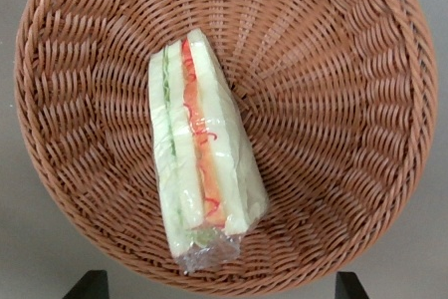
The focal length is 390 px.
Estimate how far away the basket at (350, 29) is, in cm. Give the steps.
Physical size ≈ 29.0 cm
Edges: (16, 102), (436, 102)
Apparent size = 436 - 16 = 420 px
Distance from the camera = focal length * physical size / apparent size = 390 * 29.0 / 420 = 26.9 cm
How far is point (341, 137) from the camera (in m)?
0.30
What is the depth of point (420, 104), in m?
0.25
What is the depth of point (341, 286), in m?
0.14
